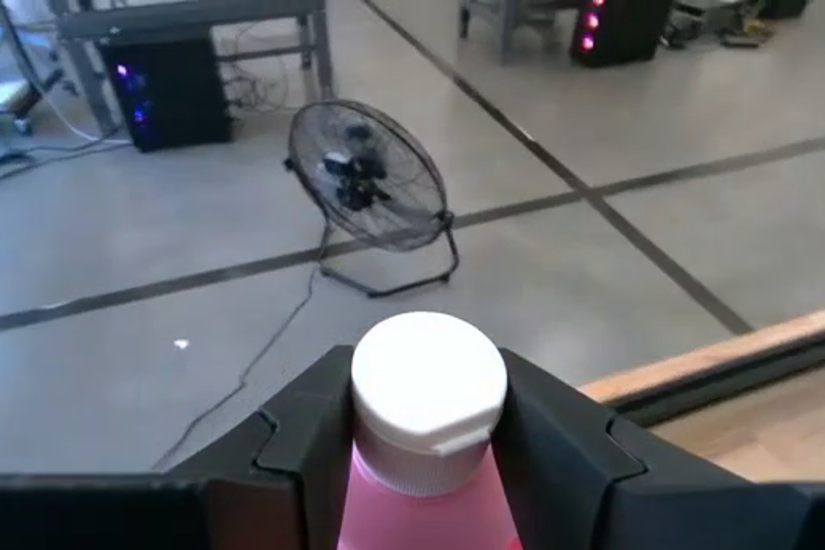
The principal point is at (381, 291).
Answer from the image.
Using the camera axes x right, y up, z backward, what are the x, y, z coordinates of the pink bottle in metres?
(0.009, -0.043, -0.094)
